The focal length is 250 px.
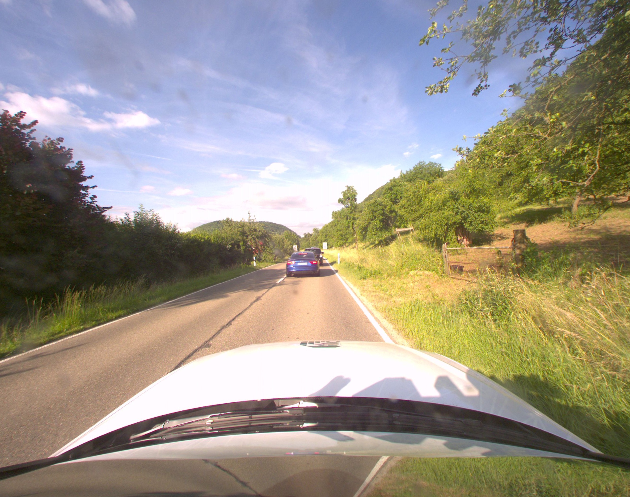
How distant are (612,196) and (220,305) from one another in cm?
851

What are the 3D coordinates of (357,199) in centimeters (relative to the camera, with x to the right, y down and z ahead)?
(630, -712, 3646)

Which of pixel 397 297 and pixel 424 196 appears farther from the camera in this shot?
pixel 424 196

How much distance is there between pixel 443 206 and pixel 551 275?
38.6 ft

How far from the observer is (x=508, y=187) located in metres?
17.7

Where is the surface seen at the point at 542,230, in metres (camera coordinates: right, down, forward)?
(14.70, -1.14, 15.74)

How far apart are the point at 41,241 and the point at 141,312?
4776mm

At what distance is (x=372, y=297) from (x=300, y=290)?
8.78 ft

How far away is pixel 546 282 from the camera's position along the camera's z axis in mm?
5184

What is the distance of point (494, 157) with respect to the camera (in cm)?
274

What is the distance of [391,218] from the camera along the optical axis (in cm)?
3207

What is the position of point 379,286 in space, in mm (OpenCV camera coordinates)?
(2350, 1386, 8930)

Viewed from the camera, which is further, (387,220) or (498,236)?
(387,220)

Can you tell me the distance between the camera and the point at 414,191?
54.7 ft

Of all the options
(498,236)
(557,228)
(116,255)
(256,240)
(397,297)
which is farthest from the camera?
(256,240)

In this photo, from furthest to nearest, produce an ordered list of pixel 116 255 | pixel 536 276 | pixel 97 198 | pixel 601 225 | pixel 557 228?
pixel 557 228 → pixel 601 225 → pixel 116 255 → pixel 97 198 → pixel 536 276

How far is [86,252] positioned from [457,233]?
19.7 metres

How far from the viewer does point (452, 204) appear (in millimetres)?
14679

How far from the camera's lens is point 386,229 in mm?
30900

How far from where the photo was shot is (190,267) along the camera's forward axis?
19.3 meters

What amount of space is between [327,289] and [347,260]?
1243 cm

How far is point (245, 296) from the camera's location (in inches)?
318

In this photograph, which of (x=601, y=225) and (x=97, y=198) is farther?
(x=601, y=225)
